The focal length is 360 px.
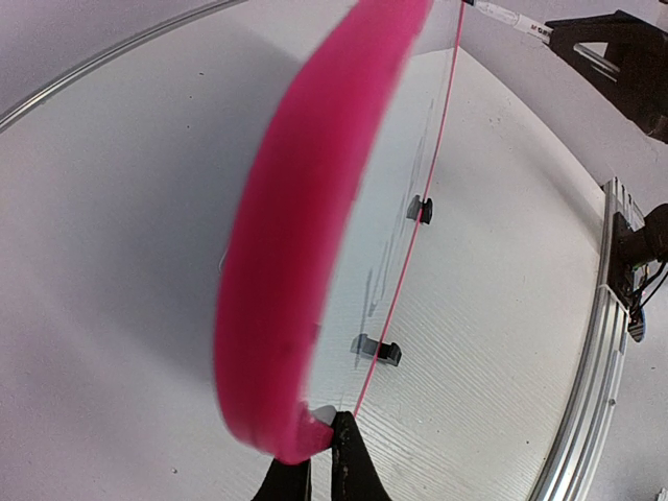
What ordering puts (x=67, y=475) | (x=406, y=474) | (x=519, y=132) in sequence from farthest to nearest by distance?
1. (x=519, y=132)
2. (x=406, y=474)
3. (x=67, y=475)

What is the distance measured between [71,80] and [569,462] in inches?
29.32

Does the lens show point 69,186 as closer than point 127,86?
Yes

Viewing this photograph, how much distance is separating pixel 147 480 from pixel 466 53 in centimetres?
77.0

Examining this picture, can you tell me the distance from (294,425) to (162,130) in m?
0.327

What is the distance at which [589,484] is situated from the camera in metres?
0.297

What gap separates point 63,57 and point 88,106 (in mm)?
102

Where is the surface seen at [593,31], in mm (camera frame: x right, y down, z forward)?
(161, -127, 144)

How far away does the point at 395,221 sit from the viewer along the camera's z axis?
36.0 cm

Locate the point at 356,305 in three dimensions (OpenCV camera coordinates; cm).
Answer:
(2.8, 5.4, 31.2)

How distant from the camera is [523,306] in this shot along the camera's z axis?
1.231ft

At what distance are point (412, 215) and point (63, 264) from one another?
343mm

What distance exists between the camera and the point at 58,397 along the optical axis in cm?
20.4

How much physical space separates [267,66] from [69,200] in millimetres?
275

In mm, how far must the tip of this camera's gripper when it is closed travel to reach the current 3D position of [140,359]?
207

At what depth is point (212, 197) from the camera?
30.8 centimetres

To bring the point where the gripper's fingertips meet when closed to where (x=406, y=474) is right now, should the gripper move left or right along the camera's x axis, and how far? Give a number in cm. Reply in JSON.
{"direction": "right", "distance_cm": 7.2}

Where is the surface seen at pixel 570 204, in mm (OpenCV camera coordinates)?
(412, -67, 497)

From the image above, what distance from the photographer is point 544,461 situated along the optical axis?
0.305 meters

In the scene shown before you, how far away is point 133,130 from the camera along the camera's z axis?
309 mm

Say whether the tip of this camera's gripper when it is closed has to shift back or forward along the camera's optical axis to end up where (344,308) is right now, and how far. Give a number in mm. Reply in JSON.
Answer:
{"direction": "forward", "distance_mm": 213}

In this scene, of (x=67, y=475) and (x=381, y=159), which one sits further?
(x=381, y=159)

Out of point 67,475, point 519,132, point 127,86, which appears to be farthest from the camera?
point 519,132

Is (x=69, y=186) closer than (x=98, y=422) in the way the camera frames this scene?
No

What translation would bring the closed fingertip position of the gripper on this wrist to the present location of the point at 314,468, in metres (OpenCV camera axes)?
(-0.009, 0.128, 0.153)

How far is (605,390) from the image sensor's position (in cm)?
35.8

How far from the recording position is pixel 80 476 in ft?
0.610
